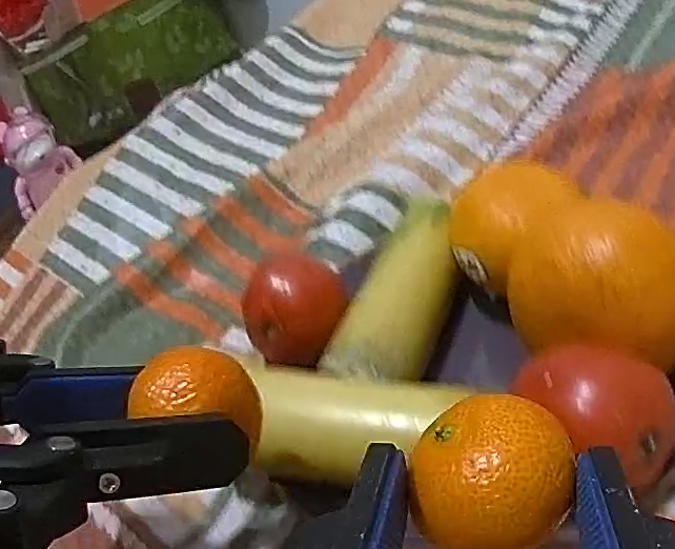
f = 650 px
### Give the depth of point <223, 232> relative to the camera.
~39.4 cm

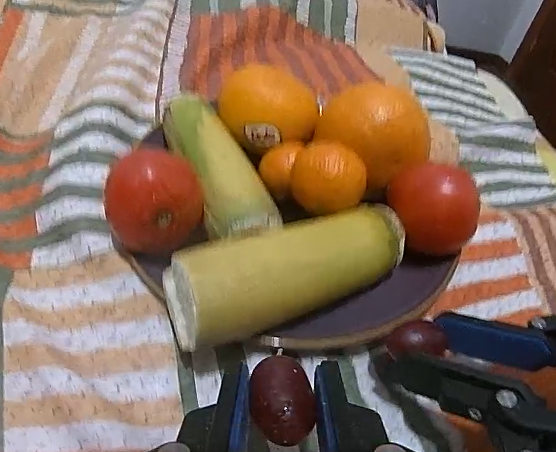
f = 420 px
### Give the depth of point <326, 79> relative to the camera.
~33.0 cm

